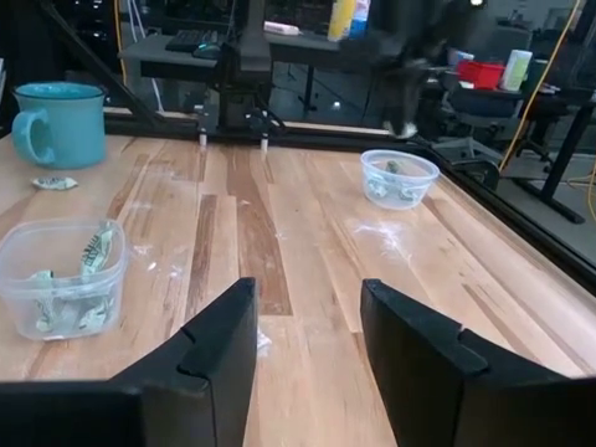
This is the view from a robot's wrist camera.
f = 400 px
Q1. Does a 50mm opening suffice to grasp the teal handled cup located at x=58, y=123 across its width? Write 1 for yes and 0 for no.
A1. 0

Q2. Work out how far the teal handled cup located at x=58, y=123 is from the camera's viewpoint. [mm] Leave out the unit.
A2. 509

